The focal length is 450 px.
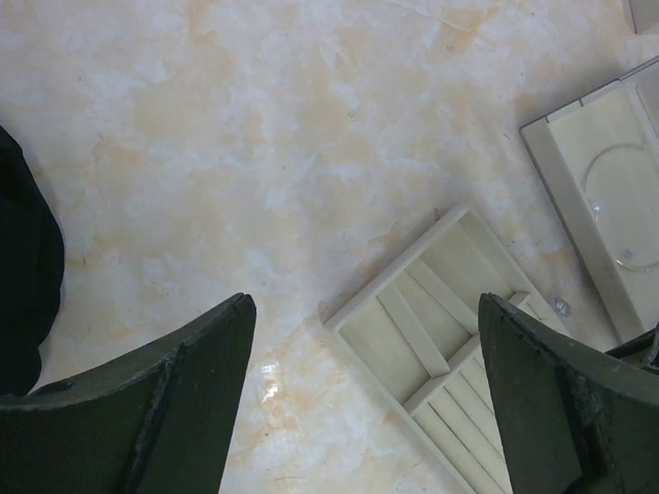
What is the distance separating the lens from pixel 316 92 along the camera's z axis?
0.318 meters

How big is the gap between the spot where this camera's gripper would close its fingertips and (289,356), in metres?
0.169

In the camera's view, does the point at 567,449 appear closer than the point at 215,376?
Yes

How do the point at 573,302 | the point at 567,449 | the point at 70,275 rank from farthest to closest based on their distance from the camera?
the point at 573,302
the point at 70,275
the point at 567,449

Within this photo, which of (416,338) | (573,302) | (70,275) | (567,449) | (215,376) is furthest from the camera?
(573,302)

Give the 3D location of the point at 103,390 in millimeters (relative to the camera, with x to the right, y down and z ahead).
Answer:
(-35, 23, 72)

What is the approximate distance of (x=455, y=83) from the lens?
34.1cm

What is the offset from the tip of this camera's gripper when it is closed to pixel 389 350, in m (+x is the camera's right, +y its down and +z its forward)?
(0.032, 0.055, 0.168)

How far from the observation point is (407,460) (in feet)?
1.037

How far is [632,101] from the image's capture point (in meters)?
0.375

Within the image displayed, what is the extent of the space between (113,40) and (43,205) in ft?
0.376

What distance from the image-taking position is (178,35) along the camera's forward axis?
302 mm

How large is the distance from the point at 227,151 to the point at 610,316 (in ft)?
1.089

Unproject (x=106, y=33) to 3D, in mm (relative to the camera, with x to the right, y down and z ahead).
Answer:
(-142, -136, 293)

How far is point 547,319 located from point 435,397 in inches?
4.19

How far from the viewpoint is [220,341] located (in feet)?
0.382

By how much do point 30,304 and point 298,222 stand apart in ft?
0.522

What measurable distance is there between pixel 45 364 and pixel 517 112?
37.5 centimetres

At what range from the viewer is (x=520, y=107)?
1.151ft

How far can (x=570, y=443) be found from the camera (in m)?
0.078

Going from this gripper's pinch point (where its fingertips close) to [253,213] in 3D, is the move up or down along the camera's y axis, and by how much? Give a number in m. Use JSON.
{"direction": "up", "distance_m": 0.042}

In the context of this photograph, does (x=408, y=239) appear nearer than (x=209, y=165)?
No

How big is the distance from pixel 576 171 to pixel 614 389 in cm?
34.4

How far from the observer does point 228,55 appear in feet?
1.009

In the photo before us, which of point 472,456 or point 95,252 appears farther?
point 472,456

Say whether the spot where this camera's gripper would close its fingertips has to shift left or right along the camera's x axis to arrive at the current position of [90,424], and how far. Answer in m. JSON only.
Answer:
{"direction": "left", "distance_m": 0.045}

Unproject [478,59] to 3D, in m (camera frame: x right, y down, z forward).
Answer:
(0.119, -0.150, 0.346)
